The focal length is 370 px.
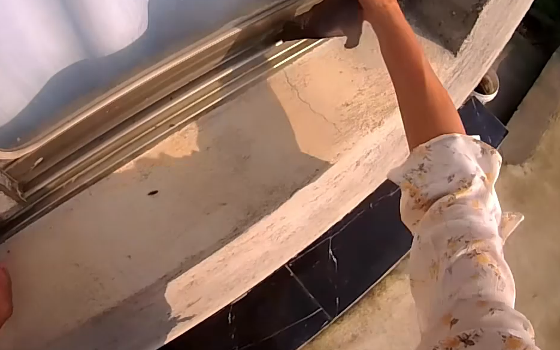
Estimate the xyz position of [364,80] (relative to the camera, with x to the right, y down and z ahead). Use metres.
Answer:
(0.126, -0.138, 0.530)

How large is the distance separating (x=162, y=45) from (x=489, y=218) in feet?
1.92

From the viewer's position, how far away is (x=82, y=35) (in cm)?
43.6

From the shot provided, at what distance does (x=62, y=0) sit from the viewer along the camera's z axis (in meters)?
0.37

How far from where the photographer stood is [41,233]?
0.40 metres

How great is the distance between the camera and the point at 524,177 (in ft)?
5.27

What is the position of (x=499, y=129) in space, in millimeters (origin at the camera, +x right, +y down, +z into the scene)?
(1082, -177, 1588)

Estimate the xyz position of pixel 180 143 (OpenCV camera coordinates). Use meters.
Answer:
(-0.127, -0.039, 0.463)

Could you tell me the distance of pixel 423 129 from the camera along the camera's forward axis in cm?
35.9

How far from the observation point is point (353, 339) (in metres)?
1.34

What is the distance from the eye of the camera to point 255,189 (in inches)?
17.96

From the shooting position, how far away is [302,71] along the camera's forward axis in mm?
515

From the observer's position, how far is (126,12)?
0.46 m
